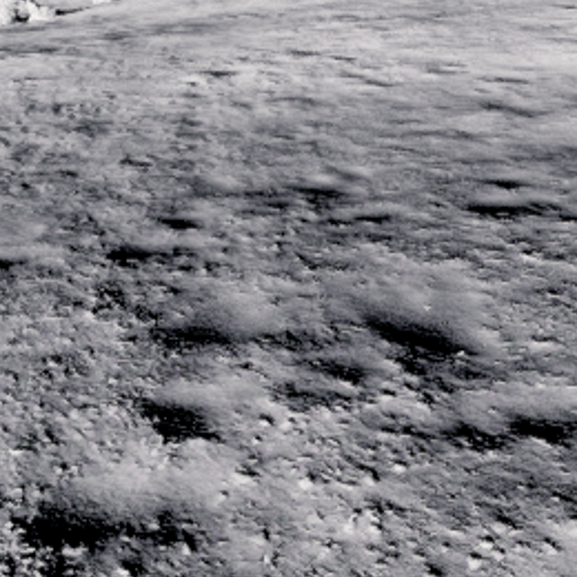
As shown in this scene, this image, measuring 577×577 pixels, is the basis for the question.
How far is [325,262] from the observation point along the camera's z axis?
280 inches

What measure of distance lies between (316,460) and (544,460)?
129 centimetres

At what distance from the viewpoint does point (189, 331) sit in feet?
19.7

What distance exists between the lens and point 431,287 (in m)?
6.41

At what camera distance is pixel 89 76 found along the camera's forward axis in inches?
858

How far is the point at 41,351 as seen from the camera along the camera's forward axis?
590 cm

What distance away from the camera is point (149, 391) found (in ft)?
17.1

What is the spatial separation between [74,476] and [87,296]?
2704 mm

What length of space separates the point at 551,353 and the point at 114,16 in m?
53.6

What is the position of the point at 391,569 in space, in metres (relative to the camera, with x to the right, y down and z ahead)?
(0.49, 1.29, 3.62)

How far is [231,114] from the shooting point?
1467cm

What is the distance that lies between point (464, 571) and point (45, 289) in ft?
16.2

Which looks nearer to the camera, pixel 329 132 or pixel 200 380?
pixel 200 380

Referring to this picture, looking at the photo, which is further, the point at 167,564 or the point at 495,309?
the point at 495,309

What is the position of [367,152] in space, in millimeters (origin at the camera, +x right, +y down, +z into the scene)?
(1239, -2198, 10994)

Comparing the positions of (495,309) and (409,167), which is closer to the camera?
(495,309)

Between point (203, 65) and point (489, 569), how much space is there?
1976cm

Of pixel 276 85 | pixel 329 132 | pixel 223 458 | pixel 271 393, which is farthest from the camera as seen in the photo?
pixel 276 85

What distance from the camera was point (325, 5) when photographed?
33472 millimetres

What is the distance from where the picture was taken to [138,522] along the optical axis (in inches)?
159

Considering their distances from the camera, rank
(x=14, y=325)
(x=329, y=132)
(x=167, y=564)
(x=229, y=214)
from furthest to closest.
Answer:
1. (x=329, y=132)
2. (x=229, y=214)
3. (x=14, y=325)
4. (x=167, y=564)

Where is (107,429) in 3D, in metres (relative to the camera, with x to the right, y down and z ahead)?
(-1.19, 0.88, 4.84)

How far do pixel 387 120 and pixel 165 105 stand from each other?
5.93 metres
